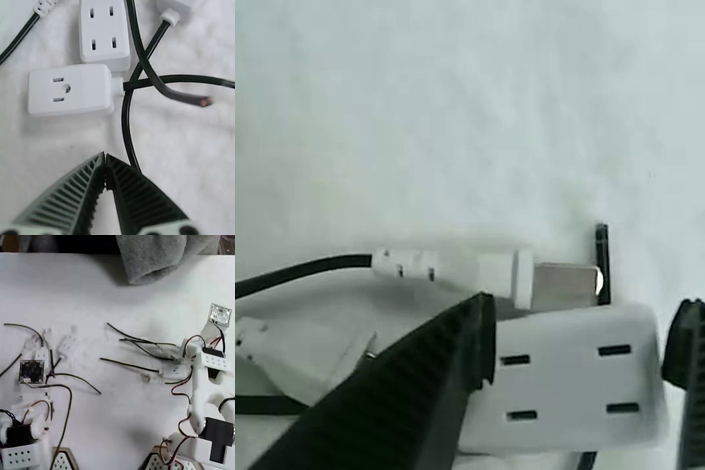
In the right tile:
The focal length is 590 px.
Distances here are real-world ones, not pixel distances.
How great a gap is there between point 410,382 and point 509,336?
0.034m

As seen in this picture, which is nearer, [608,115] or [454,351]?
[454,351]

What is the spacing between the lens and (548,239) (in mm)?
149

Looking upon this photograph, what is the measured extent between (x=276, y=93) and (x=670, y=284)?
0.113m

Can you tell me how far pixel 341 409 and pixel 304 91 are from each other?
0.094 meters

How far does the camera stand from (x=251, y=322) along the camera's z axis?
0.149 m

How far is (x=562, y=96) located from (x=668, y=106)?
0.086ft

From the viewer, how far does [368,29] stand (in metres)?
0.157

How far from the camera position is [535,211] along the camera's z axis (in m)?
0.149

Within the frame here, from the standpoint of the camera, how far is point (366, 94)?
157 millimetres

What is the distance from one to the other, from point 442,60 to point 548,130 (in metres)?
0.033

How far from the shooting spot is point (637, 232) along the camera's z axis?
0.145m

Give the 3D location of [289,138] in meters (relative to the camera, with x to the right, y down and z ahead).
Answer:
(-0.047, -0.025, 0.160)

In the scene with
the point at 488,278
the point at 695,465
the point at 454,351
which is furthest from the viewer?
the point at 488,278

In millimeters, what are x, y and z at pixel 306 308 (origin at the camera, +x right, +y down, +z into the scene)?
(-42, 19, 159)

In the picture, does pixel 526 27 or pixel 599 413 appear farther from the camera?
pixel 526 27

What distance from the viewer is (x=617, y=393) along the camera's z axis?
0.124 meters

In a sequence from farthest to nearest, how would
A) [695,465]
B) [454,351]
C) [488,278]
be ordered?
[488,278], [454,351], [695,465]

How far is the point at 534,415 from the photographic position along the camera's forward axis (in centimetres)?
12.9

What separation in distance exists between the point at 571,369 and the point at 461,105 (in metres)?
0.071

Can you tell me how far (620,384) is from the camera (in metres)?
0.124

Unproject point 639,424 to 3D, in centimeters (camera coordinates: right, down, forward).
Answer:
(3.5, 4.0, 12.3)

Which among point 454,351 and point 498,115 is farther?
point 498,115
